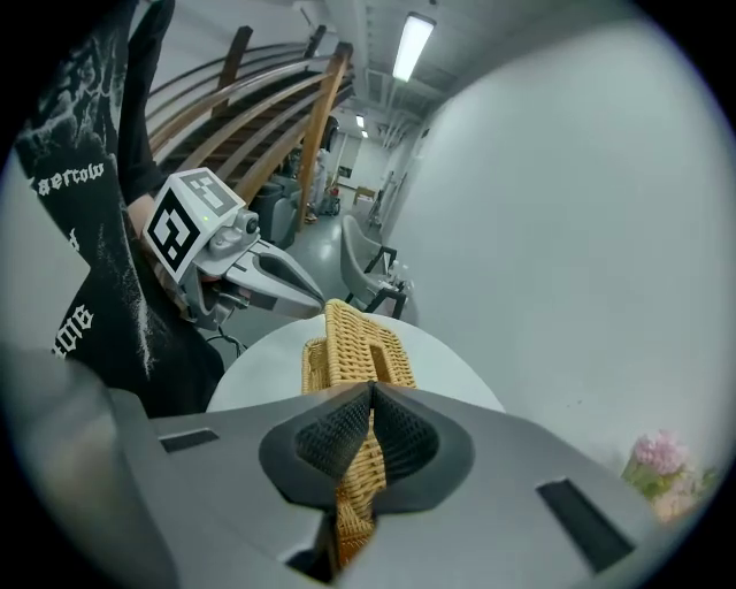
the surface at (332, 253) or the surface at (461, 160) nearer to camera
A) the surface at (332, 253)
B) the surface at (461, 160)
B)
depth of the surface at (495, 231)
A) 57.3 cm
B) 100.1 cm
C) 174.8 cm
A)
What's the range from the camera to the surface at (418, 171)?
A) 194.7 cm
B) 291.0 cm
A)
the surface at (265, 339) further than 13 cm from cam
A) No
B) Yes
B)
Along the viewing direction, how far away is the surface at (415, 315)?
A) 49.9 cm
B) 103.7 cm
B)
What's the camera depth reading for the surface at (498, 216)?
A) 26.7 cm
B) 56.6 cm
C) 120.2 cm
B)
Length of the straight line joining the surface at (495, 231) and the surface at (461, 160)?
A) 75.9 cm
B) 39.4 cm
A)
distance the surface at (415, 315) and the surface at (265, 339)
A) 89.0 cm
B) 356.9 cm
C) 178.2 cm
A)
